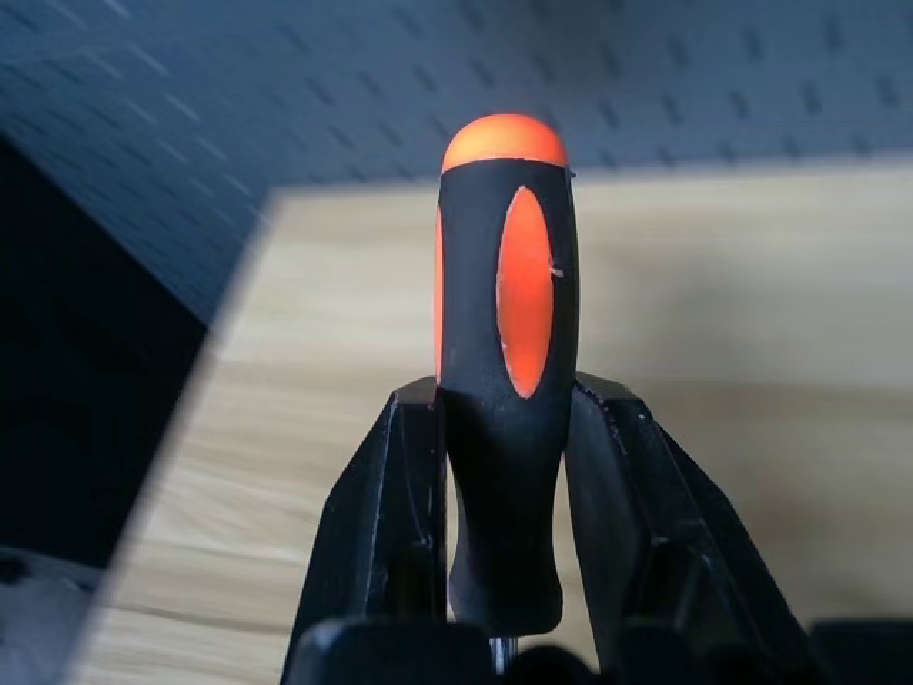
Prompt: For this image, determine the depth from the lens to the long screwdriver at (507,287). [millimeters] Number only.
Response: 89

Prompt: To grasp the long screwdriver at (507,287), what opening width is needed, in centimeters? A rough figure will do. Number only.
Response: 2

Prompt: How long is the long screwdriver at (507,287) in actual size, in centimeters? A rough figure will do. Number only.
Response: 9

